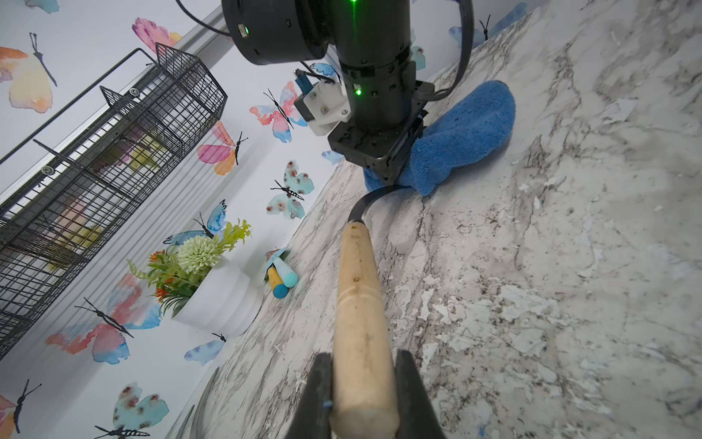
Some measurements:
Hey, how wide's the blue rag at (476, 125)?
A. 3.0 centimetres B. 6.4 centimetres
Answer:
B
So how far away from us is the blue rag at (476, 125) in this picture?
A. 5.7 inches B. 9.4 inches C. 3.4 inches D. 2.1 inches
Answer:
B
